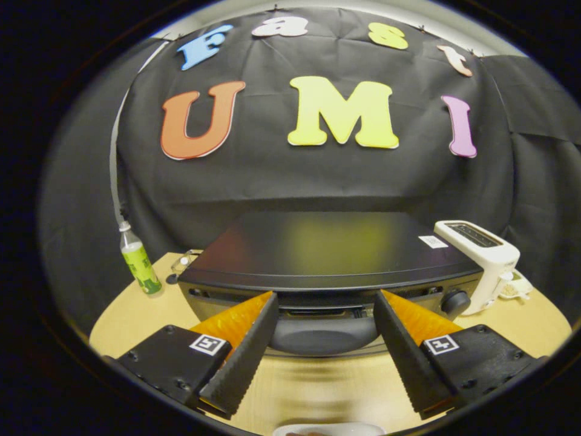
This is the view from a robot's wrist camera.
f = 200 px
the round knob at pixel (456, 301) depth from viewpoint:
5 inches
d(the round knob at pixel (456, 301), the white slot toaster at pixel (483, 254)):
6 inches
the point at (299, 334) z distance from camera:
4 inches
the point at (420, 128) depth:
19 inches
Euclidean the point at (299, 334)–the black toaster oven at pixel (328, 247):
5 inches
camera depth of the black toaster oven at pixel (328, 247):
8 inches
